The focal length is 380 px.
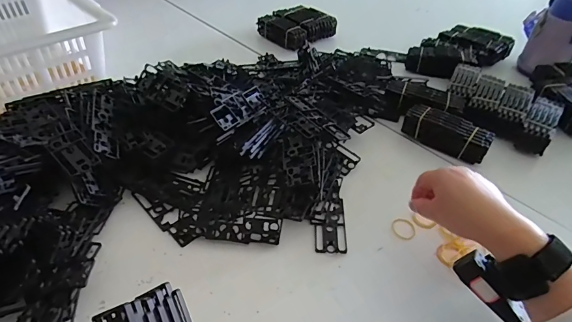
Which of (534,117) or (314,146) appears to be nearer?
(314,146)

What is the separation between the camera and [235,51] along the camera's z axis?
823 millimetres

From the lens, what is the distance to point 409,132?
24.27 inches

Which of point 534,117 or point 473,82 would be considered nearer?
point 534,117

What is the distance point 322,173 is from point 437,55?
0.423 meters

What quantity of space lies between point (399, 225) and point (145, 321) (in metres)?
0.347

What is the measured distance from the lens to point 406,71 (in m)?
0.785

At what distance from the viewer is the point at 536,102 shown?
0.642 meters

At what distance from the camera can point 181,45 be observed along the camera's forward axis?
0.878 m

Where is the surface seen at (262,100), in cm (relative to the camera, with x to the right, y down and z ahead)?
(-3.8, -9.7, 61.0)

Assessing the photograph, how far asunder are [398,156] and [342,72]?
0.235 meters

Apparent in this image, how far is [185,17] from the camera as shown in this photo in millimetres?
988

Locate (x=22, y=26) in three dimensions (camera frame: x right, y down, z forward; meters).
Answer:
(-0.573, -0.292, 0.822)

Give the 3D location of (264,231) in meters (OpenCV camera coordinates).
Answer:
(-0.026, 0.086, 0.458)

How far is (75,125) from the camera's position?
50.2cm

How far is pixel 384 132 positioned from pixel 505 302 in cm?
32.3

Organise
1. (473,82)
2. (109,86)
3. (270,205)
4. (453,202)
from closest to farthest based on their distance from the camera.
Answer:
(453,202), (270,205), (109,86), (473,82)

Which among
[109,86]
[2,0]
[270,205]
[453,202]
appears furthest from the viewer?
[2,0]

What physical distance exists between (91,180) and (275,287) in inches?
10.36

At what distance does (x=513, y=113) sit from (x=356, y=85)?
0.258 meters

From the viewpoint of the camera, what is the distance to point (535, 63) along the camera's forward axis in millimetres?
780

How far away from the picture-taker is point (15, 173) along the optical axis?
41.3 centimetres
